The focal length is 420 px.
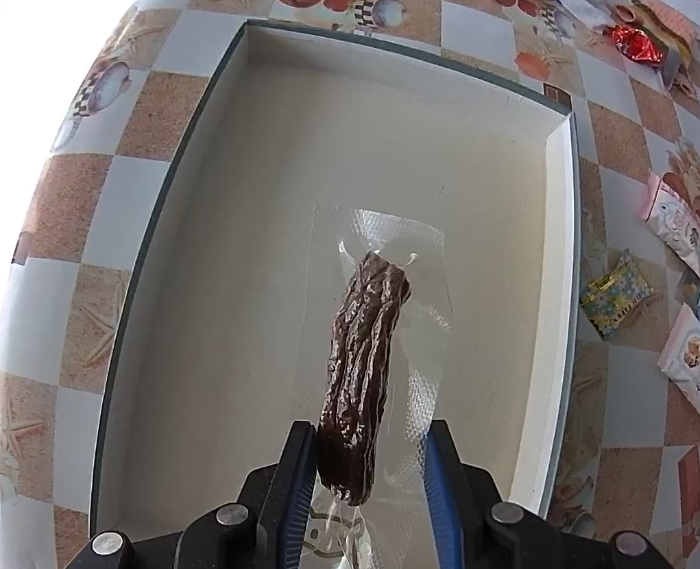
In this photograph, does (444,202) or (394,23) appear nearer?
(444,202)

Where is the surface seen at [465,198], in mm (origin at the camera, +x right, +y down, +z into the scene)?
(65, -50, 231)

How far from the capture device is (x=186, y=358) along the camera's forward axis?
0.190 metres

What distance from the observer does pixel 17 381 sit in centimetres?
17.2

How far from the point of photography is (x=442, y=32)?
0.270 metres

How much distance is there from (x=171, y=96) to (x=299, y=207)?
11.4 centimetres

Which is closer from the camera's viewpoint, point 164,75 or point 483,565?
point 483,565

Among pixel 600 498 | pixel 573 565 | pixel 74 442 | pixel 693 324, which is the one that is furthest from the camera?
pixel 693 324

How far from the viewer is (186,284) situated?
7.81 inches

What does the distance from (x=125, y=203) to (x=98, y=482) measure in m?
0.142

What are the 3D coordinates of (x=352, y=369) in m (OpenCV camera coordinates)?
(0.000, 0.023, 0.111)

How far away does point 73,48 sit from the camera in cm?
23.9

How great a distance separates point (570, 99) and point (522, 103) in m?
0.084

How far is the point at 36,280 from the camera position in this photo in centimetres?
18.7

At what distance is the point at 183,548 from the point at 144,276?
0.137 metres

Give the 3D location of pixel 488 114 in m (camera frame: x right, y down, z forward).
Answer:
(0.087, -0.111, 0.246)

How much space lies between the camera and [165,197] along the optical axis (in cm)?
17.8

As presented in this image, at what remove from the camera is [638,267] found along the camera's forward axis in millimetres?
243

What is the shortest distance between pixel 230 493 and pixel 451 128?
0.238 m

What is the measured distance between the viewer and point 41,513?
157 mm

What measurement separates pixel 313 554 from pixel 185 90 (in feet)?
0.830

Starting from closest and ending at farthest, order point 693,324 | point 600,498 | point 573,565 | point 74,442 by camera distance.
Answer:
point 573,565 → point 74,442 → point 600,498 → point 693,324
